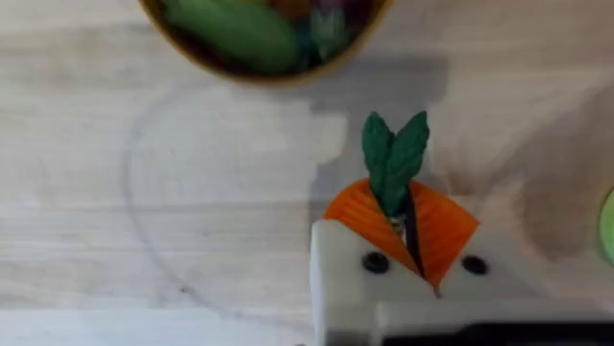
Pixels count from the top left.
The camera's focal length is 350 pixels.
**Question:** For this image, determine the depth of the spot at (135, 203). No need to be exact. Write numbers in words.
**Answer:** Thirty centimetres.

**Question:** Based on this photo, what's the distance between the bench at pixel (144, 192) and the vegetable at pixel (393, 164)? No need to be exact. Write numbers in words.
**Answer:** Twenty-two centimetres.

**Question:** what is distance between the spot at (213, 306) and the bucket at pixel (264, 43)
No need to be exact. Write numbers in words.
**Answer:** Twenty-three centimetres.

**Question:** Where along the depth axis is the vegetable at pixel (393, 164), counting from the camera? No need to be exact. Write numbers in words.
**Answer:** Seventeen centimetres.

**Question:** Find the distance between the bench at pixel (144, 192) and the camera. No need to be exact. Write numbers in words.
**Answer:** Thirty centimetres.

**Question:** What distance is the bucket at pixel (264, 43) from the camera at? No need to be exact. Write numbers in words.
**Answer:** Twenty centimetres.

